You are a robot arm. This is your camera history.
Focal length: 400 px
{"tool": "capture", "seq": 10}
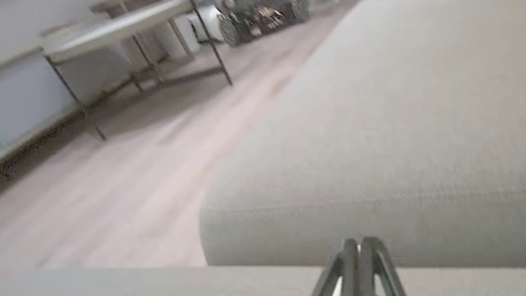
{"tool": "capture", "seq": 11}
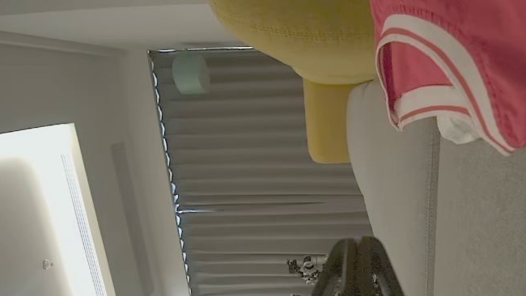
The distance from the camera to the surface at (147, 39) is 3.44 m.
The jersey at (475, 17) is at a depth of 0.19 m.
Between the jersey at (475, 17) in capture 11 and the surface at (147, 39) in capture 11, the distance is 3.46 m.
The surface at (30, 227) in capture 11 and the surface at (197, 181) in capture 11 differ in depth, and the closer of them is the surface at (30, 227) in capture 11.
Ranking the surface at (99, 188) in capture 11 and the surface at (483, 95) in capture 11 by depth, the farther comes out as the surface at (99, 188) in capture 11.
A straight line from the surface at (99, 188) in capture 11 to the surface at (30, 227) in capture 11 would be 0.85 m long.
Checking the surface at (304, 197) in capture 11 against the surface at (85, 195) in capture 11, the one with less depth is the surface at (85, 195) in capture 11.
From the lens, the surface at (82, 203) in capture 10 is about 1.68 m away.
